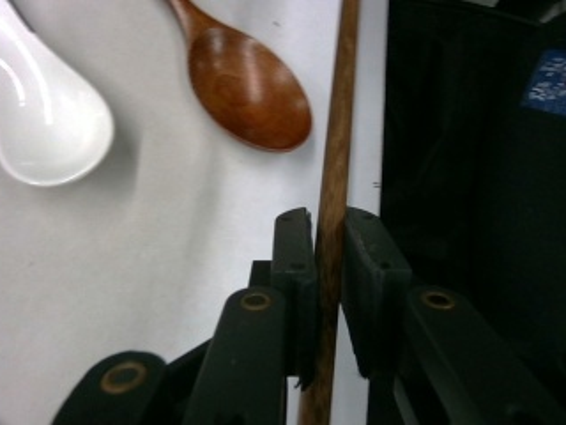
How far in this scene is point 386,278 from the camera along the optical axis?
0.242 feet

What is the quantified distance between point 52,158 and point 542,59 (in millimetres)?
268

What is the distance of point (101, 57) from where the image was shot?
0.170m

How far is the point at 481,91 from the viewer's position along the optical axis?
241 mm

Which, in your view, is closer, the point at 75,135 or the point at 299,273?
the point at 299,273

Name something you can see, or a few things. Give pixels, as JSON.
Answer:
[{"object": "stick", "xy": [333, 167]}]

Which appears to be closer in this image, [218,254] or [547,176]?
[218,254]

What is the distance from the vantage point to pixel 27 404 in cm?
14.6

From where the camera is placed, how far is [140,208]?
16.3 cm

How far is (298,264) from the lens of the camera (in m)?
0.080

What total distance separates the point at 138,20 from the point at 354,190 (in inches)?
4.93

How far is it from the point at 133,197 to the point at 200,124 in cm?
4.3

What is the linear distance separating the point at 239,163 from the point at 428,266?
132 mm

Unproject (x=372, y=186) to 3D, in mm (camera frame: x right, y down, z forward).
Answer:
(42, -12, 180)

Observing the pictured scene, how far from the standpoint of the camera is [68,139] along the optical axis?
0.482 feet

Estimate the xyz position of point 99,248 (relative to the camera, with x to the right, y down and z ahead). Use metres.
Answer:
(-0.075, 0.015, 0.158)

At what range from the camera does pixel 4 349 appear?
147mm
